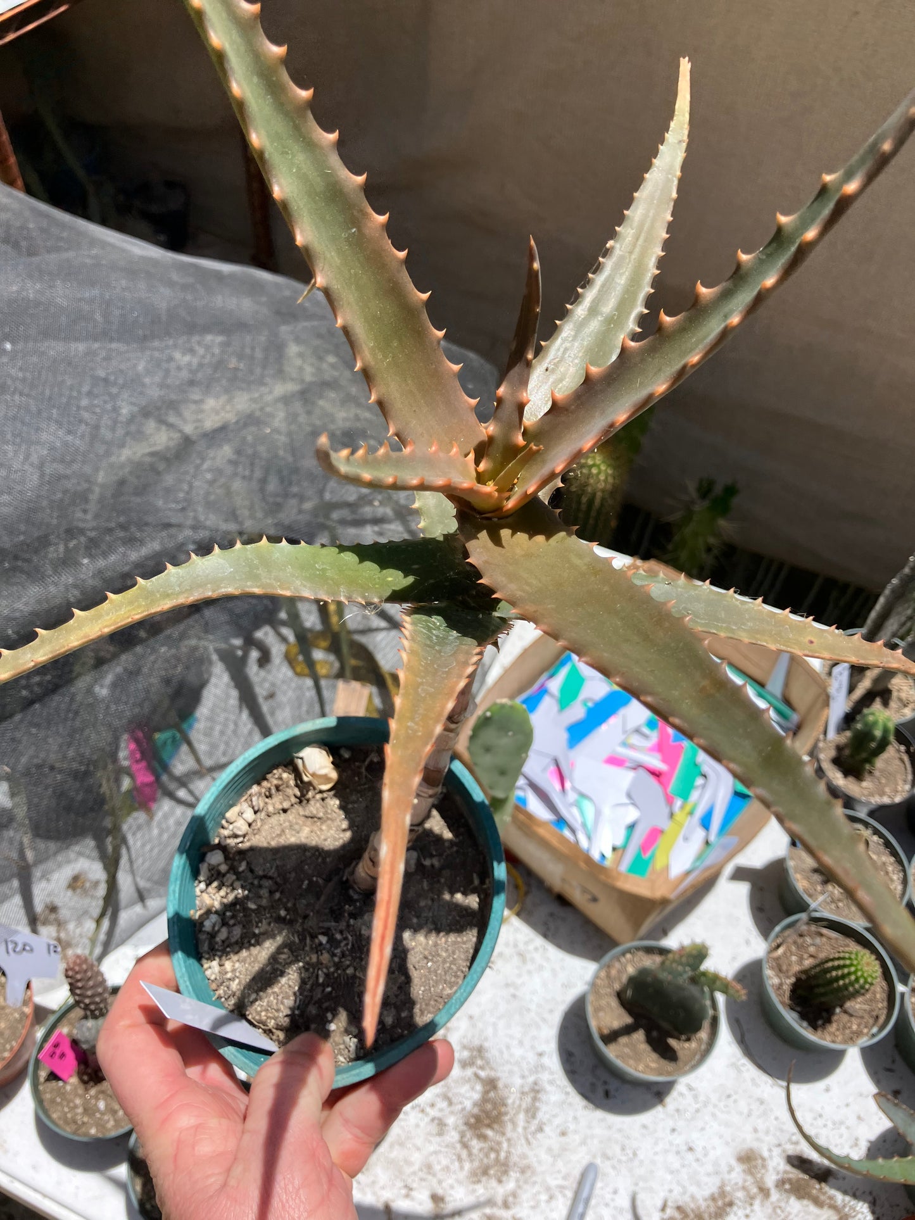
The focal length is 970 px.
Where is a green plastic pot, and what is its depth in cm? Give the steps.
Location: (234, 793)
Opposite edges: (176, 859), (501, 899)
Size in the image = √((501 − 176)² + (899 − 859)²) = 327 px
Real size ≈ 17.0 cm
Distance = focal length × real size / size in the image = 970 × 17.0 / 327 = 50.4 cm
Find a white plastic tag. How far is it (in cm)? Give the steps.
Location: (208, 1018)
Opposite edges: (140, 980), (276, 1048)
Size in the image = √((276 − 140)² + (1048 − 980)²) = 152 px
Real size ≈ 6.8 cm
Distance = focal length × real size / size in the image = 970 × 6.8 / 152 = 43.4 cm
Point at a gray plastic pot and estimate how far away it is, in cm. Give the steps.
Location: (609, 1054)
Opposite edges: (617, 944), (662, 1084)
Size in the image = √((662 − 617)² + (1084 − 944)²) = 147 px
Real size ≈ 8.6 cm
Distance = focal length × real size / size in the image = 970 × 8.6 / 147 = 56.7 cm
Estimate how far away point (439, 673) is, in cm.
32.4
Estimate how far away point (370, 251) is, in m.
0.33
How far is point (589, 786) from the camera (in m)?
0.67
